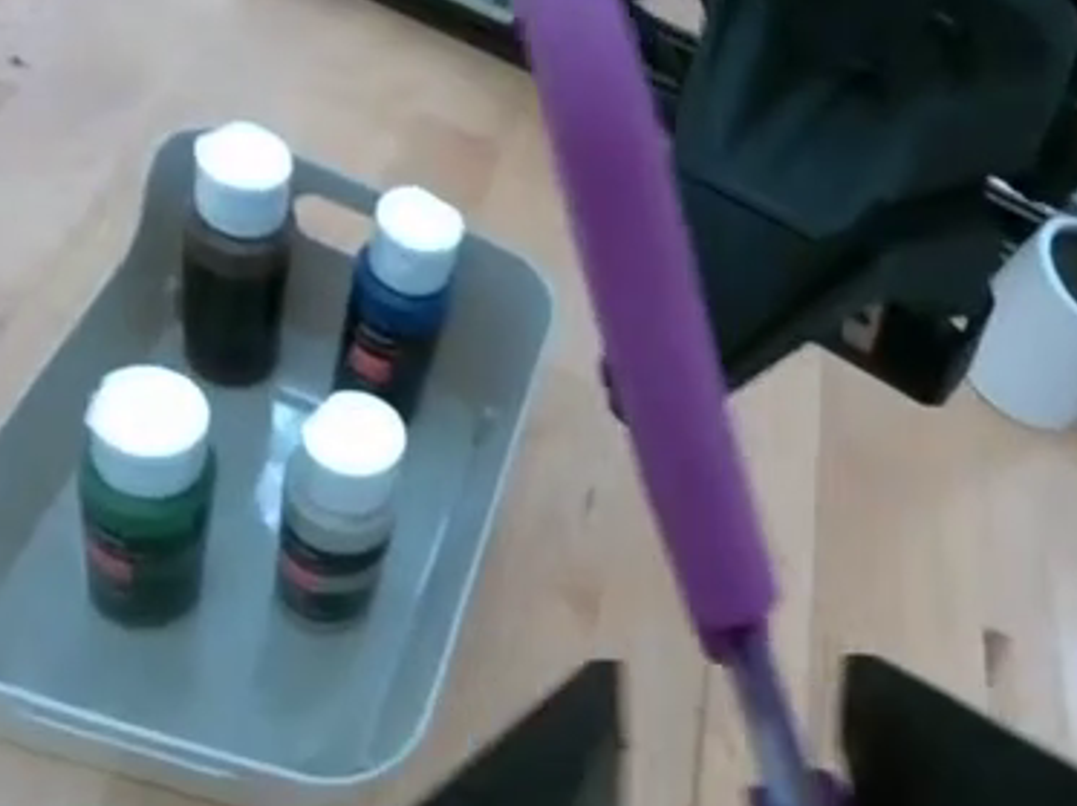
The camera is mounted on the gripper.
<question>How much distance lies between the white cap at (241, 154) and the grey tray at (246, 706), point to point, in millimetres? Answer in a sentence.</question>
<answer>The grey tray at (246, 706) lies at a distance from the white cap at (241, 154) of about 170 millimetres.</answer>
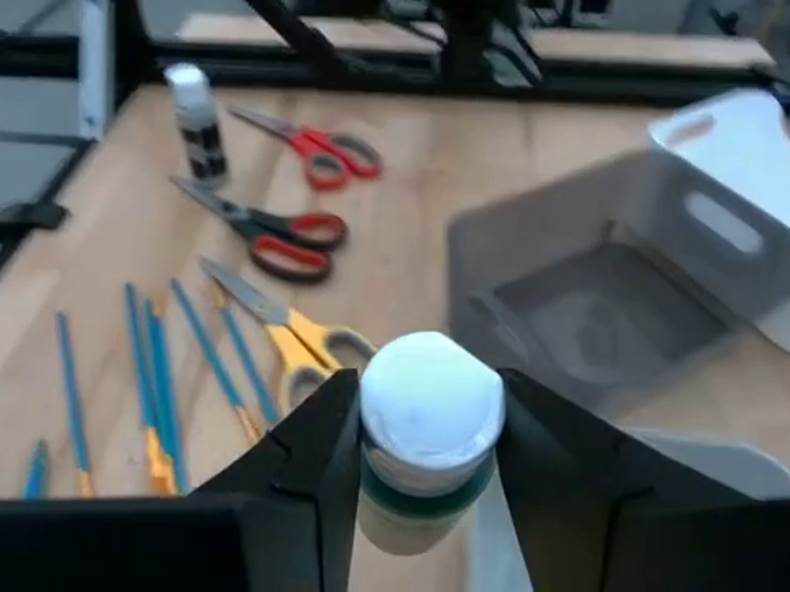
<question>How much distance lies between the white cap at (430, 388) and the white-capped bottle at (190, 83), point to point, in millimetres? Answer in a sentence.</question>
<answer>The white-capped bottle at (190, 83) lies at a distance from the white cap at (430, 388) of about 391 millimetres.</answer>
